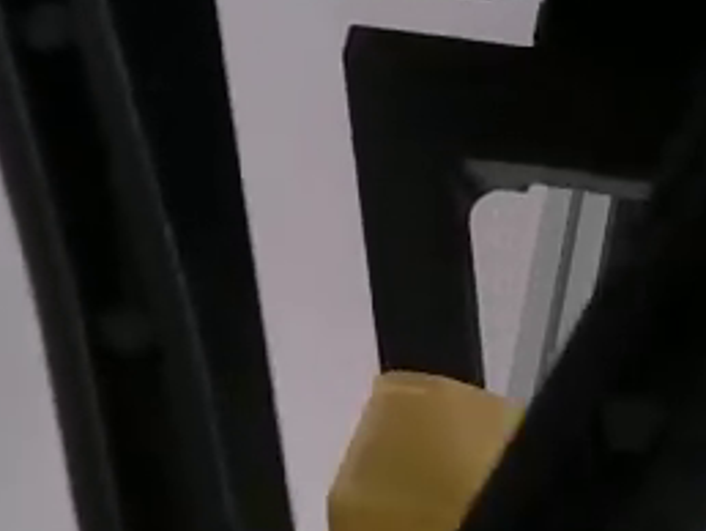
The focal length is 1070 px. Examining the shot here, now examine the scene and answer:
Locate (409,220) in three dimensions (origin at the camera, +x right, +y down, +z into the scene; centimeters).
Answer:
(0.6, -0.5, 12.0)

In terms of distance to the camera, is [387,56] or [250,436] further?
[387,56]

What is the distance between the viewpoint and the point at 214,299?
0.198ft

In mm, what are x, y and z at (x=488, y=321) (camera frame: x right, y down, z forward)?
(49, 20, 383)

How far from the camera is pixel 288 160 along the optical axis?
387 mm

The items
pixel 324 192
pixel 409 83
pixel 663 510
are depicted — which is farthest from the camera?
pixel 324 192

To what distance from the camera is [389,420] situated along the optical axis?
3.19 inches

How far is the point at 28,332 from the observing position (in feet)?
1.039

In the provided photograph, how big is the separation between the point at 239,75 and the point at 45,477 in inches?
6.09

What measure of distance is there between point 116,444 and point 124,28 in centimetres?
2.1

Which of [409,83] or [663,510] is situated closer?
[663,510]

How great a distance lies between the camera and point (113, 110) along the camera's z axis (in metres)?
0.056

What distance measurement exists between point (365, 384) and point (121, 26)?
32.4cm

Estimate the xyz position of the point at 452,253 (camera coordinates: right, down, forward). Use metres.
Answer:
(0.011, -0.001, 0.119)

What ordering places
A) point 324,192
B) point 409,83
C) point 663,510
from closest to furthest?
point 663,510
point 409,83
point 324,192

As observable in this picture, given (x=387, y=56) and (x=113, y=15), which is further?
(x=387, y=56)

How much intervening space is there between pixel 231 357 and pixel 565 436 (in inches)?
0.83

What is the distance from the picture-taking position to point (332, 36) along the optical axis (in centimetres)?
41.4

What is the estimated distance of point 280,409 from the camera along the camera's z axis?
1.162 ft

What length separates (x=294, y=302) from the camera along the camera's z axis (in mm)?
370

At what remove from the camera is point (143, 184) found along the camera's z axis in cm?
5.7

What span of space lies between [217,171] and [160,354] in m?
0.013
